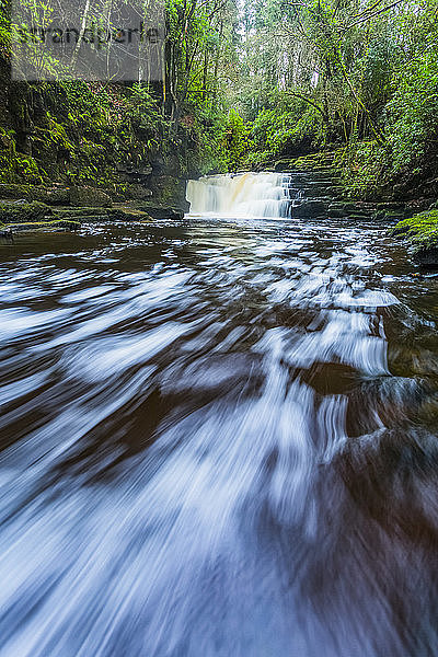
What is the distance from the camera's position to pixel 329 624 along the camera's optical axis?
55cm

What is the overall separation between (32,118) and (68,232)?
4.89 meters

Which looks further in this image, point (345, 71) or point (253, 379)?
point (345, 71)

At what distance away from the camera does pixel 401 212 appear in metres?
10.5

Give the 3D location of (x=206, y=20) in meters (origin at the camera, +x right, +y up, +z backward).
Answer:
(-0.53, 12.94, -13.90)

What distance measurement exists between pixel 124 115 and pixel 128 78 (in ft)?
9.16

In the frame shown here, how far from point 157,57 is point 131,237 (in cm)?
1197

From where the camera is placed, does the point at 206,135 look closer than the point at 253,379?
No

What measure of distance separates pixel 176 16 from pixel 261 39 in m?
5.06

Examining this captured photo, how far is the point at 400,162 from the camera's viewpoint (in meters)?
9.70

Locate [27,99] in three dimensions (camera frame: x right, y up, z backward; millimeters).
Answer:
(-4857, 5832, -8414)

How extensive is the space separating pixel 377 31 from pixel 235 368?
1597cm

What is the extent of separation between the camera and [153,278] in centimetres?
334

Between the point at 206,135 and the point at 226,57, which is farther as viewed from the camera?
the point at 226,57

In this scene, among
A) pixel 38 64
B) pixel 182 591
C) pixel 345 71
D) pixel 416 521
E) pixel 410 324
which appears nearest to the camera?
pixel 182 591

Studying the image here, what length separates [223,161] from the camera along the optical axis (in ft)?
60.8

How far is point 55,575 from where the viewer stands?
66cm

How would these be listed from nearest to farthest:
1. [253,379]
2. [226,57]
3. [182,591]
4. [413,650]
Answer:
1. [413,650]
2. [182,591]
3. [253,379]
4. [226,57]

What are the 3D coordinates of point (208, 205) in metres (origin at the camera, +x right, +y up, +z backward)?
(-0.47, 5.55, -14.92)

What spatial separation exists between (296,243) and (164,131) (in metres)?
10.3

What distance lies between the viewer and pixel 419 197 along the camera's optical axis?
10625 millimetres

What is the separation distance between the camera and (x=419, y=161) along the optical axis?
33.0 ft

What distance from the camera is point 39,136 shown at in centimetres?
877
